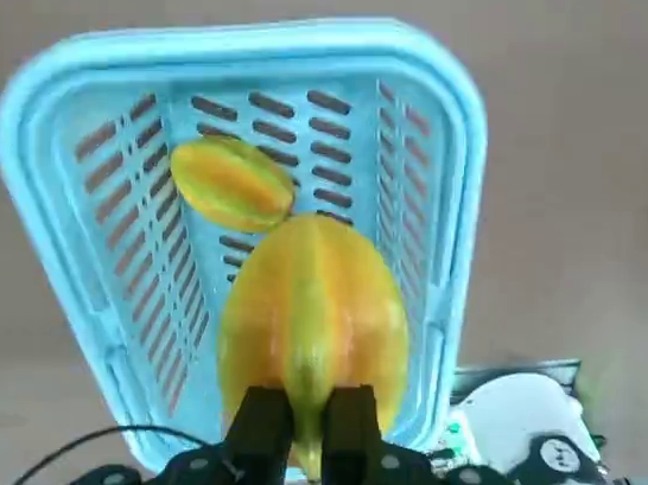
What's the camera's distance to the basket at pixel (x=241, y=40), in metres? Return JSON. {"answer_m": 0.198}
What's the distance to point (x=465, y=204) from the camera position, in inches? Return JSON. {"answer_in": 9.5}
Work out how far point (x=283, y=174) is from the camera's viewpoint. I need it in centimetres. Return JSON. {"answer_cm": 39.3}
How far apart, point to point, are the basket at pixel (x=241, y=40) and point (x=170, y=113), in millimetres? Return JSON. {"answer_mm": 202}
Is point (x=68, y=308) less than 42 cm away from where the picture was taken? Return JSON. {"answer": true}
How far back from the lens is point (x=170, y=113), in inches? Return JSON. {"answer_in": 14.9}
